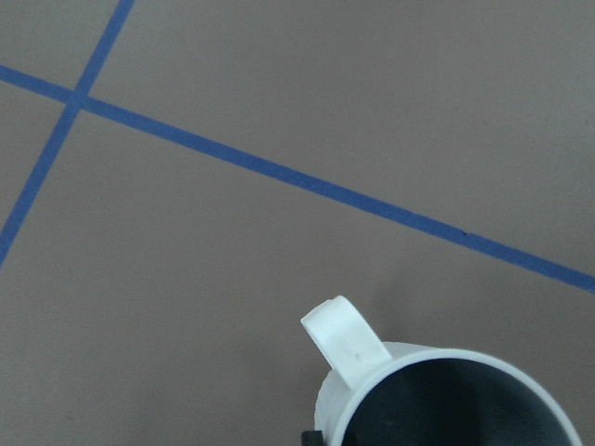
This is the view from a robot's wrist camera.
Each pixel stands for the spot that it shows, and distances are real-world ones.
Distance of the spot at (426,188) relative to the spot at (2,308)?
I'd say 27.4 centimeters.
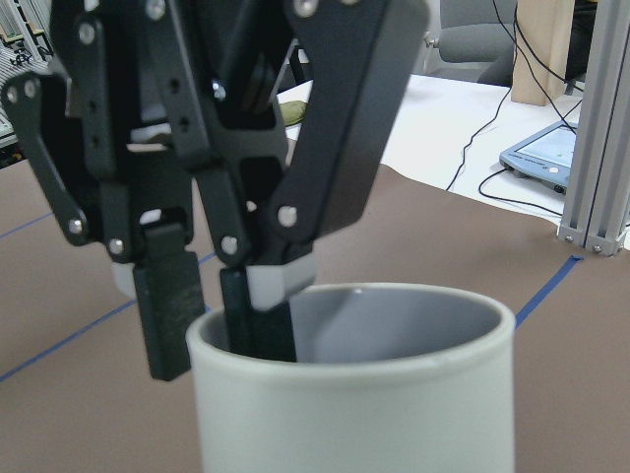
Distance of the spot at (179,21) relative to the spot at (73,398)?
I'd say 51.3 centimeters.
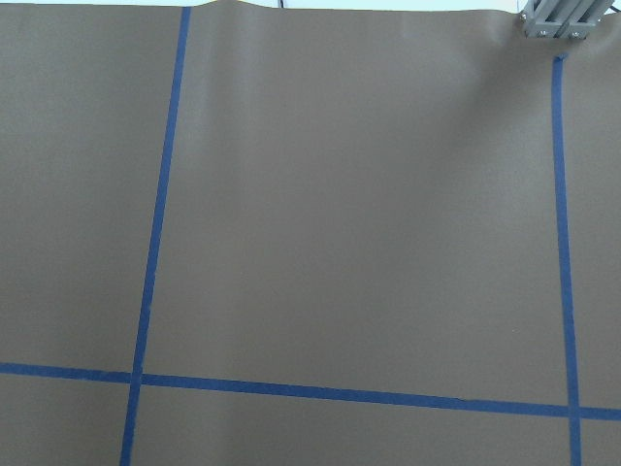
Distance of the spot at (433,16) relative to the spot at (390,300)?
I'd say 30.7 centimeters.
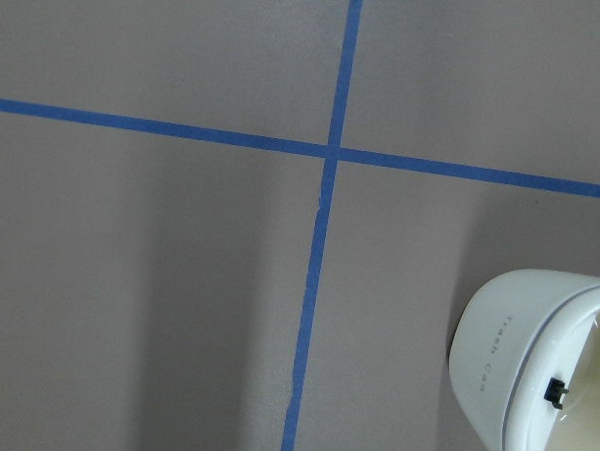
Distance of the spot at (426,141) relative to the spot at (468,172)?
I'd say 4.1 centimeters.
